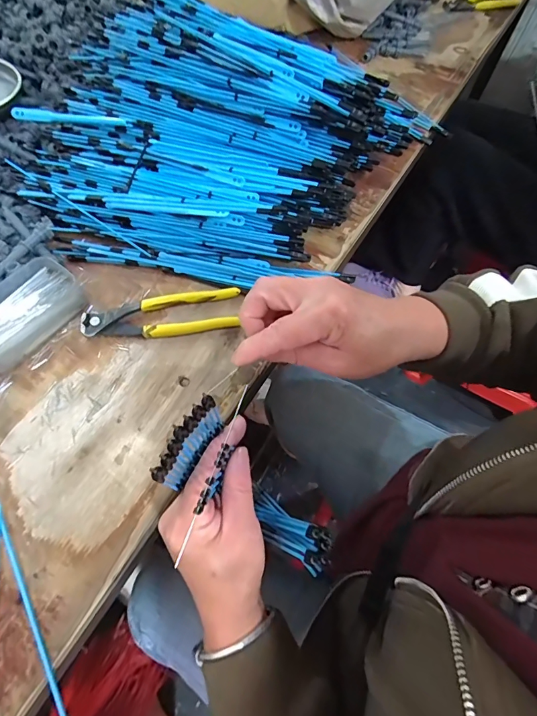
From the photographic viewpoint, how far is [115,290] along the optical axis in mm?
426

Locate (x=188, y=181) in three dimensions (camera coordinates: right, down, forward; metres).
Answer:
(-0.094, -0.210, 0.428)

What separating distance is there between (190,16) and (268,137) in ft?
0.620

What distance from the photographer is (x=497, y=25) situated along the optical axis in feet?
2.340

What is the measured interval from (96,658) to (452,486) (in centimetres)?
55.0

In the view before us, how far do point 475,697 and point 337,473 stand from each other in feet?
1.233

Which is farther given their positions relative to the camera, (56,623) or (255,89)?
(255,89)

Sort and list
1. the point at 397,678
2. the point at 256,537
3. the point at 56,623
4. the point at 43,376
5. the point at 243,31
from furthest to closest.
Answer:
the point at 243,31 → the point at 43,376 → the point at 56,623 → the point at 256,537 → the point at 397,678

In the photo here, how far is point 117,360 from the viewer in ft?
1.288

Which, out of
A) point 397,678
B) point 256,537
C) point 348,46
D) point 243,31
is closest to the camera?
point 397,678

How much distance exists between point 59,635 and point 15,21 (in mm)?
789

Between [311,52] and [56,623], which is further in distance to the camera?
[311,52]

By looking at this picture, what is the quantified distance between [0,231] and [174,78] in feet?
0.898

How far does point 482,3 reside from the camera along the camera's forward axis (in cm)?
73.0

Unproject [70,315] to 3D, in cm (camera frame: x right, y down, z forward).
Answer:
(-21.5, -4.9, 41.1)

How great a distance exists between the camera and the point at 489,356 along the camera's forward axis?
0.934 ft

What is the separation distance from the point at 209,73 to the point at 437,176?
18.70 inches

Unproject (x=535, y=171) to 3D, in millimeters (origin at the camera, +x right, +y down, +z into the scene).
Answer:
(509, -359, 691)

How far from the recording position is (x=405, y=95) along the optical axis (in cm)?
60.5

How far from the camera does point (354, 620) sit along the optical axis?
33.9cm

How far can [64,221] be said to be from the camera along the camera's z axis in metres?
0.441

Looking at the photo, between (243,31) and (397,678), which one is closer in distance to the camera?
(397,678)

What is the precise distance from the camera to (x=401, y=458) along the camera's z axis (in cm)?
49.4
